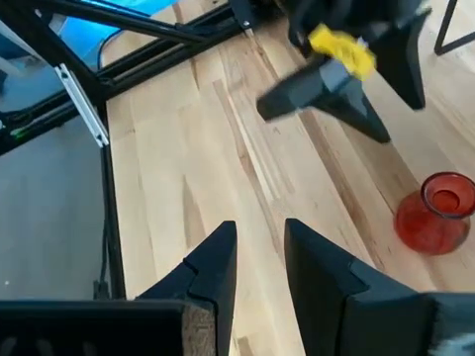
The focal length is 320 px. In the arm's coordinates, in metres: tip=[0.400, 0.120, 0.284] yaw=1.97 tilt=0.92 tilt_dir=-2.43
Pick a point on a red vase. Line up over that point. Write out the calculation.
Red vase: pixel (435, 209)
Going straight down, the gripper lands at: (338, 314)
Error right in the picture ≈ 0.099 m
Error up in the picture ≈ 0.069 m
Picture right, in the arm's axes = (cos(yaw), sin(yaw)) = (cos(1.97), sin(1.97)) = (-0.389, 0.921)
Picture up, in the arm's axes = (-sin(yaw), cos(yaw)) = (-0.921, -0.389)
Move = error right · picture right + error up · picture up = 0.099 · (-0.389, 0.921) + 0.069 · (-0.921, -0.389) = (-0.102, 0.064) m
Target = tip + move = (0.400, 0.120) + (-0.102, 0.064) = (0.298, 0.184) m
Length of the move = √((-0.102)² + 0.064²) = 0.120 m
Lined up already (within 0.02 m)? 0.120 ≥ 0.02, so no
